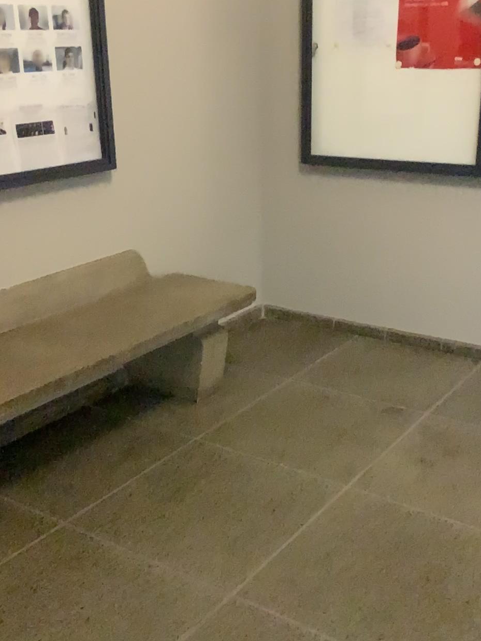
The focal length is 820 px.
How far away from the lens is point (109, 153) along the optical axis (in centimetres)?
341

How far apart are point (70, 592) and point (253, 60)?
2.79 meters

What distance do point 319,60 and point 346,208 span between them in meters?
0.73

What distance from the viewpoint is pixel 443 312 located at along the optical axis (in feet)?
13.1

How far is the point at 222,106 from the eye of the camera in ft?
13.5

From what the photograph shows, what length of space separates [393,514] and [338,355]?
141 cm

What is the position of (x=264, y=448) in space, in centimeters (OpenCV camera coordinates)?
(9, 49, 315)

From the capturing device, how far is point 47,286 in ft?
10.8

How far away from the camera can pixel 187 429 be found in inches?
130

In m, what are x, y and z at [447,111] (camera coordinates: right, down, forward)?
(0.94, -0.95, 3.70)

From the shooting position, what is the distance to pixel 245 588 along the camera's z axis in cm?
236

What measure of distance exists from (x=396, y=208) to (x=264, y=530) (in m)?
1.94

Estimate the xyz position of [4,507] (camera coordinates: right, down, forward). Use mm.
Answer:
(-794, 629, 2800)

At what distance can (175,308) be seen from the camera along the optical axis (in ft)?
11.1

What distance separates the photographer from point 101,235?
3533 millimetres

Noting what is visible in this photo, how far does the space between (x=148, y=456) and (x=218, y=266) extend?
4.75ft

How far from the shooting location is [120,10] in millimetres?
3340
